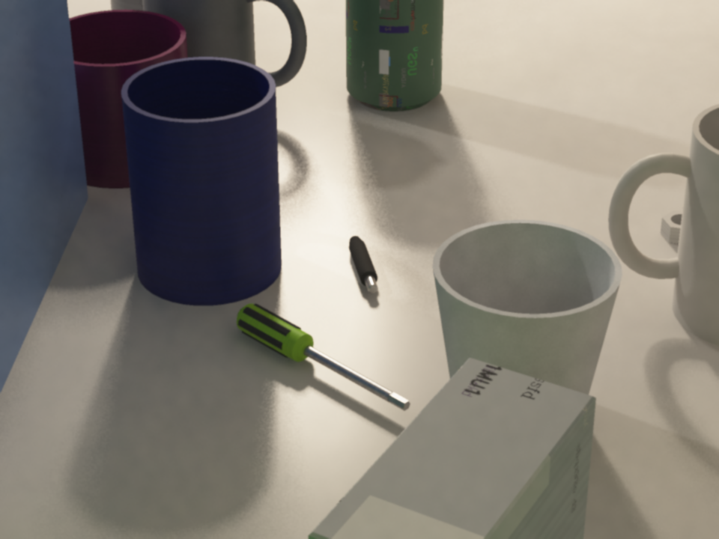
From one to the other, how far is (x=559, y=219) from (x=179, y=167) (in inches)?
9.18

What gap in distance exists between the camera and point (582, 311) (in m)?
0.67

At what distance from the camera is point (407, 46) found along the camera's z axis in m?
0.99

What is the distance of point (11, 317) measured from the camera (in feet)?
2.53

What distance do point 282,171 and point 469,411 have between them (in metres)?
0.53

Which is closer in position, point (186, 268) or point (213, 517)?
point (213, 517)

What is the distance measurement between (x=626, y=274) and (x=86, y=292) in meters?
0.28

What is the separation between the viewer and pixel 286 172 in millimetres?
947

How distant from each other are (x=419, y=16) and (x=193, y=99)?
198 mm

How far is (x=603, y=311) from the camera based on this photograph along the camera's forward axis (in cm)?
67.9

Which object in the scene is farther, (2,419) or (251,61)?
(251,61)

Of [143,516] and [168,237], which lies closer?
[143,516]

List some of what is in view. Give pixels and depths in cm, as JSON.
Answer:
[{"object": "screwdriver", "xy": [302, 347], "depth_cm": 77.0}, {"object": "cup", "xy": [526, 284], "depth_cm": 74.2}]

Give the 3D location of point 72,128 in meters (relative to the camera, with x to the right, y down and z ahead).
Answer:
(-0.158, -0.078, 0.878)

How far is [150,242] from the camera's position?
0.81m

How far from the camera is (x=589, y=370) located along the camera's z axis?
70.1 cm

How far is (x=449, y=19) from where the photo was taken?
114.6 centimetres

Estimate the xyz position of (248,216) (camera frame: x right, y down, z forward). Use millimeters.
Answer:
(-56, -27, 804)
